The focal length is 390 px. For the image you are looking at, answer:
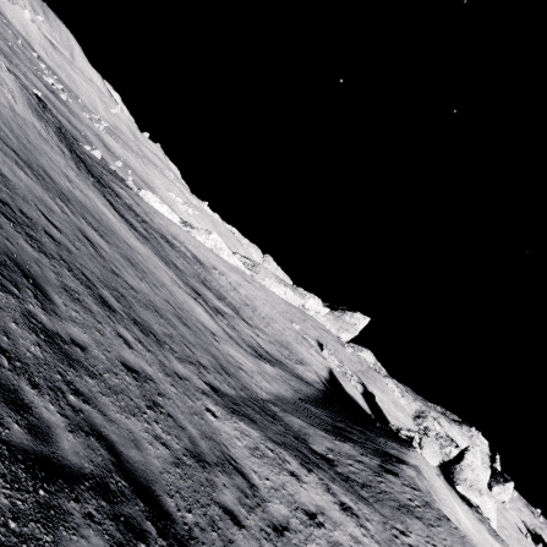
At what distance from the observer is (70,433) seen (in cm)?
496

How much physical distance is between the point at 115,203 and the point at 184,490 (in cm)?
1885

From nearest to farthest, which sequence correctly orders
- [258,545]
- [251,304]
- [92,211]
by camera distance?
[258,545] < [92,211] < [251,304]

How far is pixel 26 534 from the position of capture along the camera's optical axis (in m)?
3.43

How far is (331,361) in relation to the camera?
124 ft

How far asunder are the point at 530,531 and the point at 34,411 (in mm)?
53635

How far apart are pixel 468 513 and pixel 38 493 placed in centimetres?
2952

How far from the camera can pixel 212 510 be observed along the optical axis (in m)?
6.76

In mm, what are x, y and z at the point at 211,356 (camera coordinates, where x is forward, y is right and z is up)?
(14360, -2124, -2869)

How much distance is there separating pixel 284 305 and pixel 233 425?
107 ft

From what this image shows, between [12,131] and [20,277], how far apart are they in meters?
10.4

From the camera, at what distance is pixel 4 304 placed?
19.1 feet

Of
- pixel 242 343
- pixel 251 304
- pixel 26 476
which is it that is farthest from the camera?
pixel 251 304

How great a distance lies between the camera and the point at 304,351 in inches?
1348

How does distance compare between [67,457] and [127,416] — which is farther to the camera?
[127,416]

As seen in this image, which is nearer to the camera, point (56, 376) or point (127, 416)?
point (56, 376)

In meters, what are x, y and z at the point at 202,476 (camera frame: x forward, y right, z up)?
(7.40, -1.21, -3.55)

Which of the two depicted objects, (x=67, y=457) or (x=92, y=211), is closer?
(x=67, y=457)

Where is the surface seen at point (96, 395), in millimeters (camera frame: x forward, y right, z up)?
(6279, -2603, -1787)

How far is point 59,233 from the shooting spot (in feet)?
35.1

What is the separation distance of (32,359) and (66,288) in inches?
128

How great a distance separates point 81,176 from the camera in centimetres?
1920

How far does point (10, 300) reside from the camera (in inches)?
239
